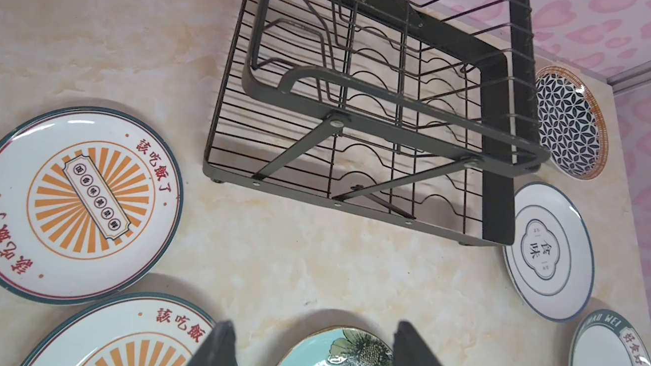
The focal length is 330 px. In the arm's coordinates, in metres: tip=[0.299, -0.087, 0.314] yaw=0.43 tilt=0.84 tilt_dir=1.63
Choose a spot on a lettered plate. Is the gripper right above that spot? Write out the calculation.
Lettered plate: at (73, 205)
Going straight down, the gripper lands at: (208, 280)
Offset right in the image ≈ -0.136 m
Offset up in the image ≈ 0.070 m
Image right, in the arm's axes = (cos(yaw), sin(yaw)) = (cos(0.43), sin(0.43)) = (0.909, 0.417)
Image up, in the arm's axes = (-sin(yaw), cos(yaw)) = (-0.417, 0.909)
Move = offset right × image right + offset up × image up = -0.136 × (0.909, 0.417) + 0.070 × (-0.417, 0.909) = (-0.153, 0.007) m
Target = tip + move = (0.299, -0.087) + (-0.153, 0.007) = (0.146, -0.080) m
Length of the move = √((-0.153)² + 0.007²) = 0.153 m
Lined up (within 0.02 m)? 0.153 ≥ 0.02, so no
